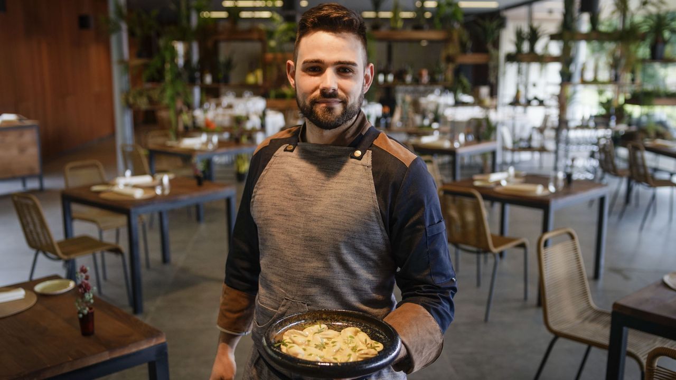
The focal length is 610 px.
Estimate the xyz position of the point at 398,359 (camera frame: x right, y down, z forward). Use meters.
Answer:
(0.13, 0.37, 1.32)

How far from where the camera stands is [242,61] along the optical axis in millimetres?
14133

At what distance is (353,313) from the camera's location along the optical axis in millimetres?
1398

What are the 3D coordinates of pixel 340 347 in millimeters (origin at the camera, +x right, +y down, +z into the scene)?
(6, 339, 1312)

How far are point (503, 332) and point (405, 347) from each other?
8.66ft

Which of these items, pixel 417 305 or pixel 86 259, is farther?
pixel 86 259

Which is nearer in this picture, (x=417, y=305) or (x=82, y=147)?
(x=417, y=305)

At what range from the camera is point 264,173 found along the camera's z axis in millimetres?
1583

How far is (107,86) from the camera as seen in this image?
14812 mm

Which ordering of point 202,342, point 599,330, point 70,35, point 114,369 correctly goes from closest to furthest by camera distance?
1. point 114,369
2. point 599,330
3. point 202,342
4. point 70,35

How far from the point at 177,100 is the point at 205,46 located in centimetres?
84

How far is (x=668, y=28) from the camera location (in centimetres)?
851

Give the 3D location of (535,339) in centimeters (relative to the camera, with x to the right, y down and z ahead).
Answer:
(119, 90, 366)

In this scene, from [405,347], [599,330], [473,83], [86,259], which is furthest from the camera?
[473,83]

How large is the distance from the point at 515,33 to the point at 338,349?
924 cm

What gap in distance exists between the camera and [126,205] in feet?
12.6

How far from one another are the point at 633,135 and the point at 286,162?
8.38 meters

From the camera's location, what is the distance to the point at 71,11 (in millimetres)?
12188

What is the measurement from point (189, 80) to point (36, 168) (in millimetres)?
2383

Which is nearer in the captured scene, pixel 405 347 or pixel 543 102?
pixel 405 347

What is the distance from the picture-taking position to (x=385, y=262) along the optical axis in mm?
1491

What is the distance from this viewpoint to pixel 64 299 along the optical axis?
2340mm

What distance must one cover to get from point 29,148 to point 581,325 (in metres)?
7.60
